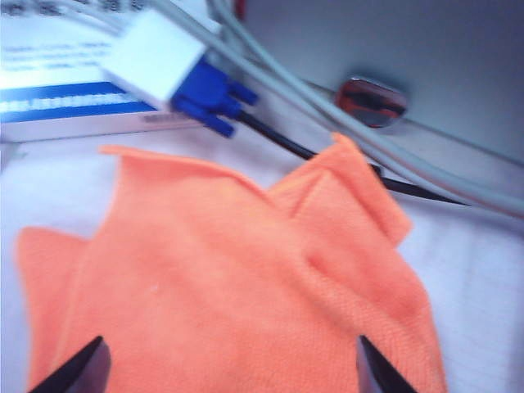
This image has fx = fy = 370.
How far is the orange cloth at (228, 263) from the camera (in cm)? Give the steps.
Physical size ≈ 18.7 cm
Edges: (17, 263), (406, 263)
Size in the image = 406 − 17 = 389 px
Distance = focal length × physical size / size in the image = 370 × 18.7 / 389 = 17.8 cm
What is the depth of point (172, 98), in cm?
19.6
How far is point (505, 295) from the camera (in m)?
0.222
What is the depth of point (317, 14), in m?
0.193
